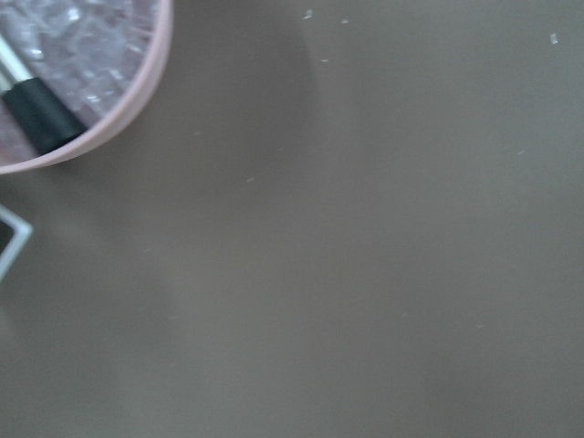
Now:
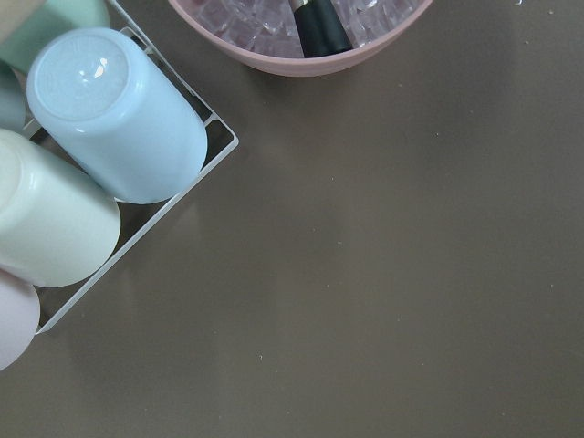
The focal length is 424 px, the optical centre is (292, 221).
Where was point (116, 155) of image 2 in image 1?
out of view
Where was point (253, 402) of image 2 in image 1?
out of view
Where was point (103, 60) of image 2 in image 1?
out of view
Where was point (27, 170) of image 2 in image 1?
out of view
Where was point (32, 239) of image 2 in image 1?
out of view
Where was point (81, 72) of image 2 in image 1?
out of view
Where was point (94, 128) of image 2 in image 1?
out of view
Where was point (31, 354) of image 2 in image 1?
out of view
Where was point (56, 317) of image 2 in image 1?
out of view
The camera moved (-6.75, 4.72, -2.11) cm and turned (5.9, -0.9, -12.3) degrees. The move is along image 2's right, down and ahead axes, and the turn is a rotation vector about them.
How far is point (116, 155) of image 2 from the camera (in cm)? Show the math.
Match in image 1: out of view, so can't triangulate
Depth by eye ≈ 21.2 cm
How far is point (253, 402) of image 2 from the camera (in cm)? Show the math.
Match in image 1: out of view, so can't triangulate
Depth by eye ≈ 34.0 cm
